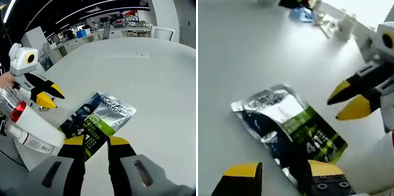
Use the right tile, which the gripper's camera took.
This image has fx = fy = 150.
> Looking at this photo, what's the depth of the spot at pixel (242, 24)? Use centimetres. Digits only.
40.3
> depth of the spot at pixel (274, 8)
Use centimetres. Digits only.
72.2
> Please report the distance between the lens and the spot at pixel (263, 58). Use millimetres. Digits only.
305
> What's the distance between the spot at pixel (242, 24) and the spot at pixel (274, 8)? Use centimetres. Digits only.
42.6
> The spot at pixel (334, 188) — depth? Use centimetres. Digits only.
7.1
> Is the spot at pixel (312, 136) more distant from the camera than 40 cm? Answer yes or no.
No
